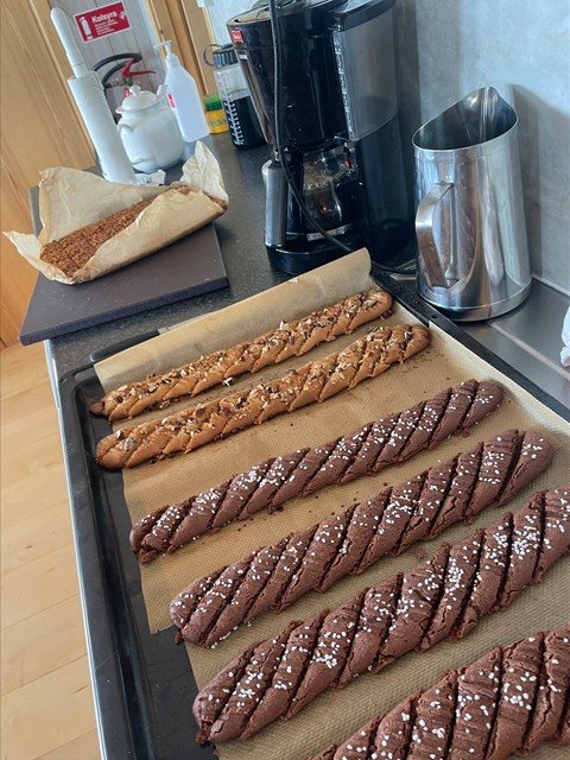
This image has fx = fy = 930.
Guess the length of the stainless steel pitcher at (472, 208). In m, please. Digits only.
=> 0.23
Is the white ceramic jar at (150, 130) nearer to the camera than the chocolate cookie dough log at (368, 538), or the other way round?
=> chocolate cookie dough log
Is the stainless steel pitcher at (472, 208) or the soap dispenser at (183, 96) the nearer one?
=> stainless steel pitcher
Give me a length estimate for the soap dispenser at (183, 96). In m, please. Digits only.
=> 0.18
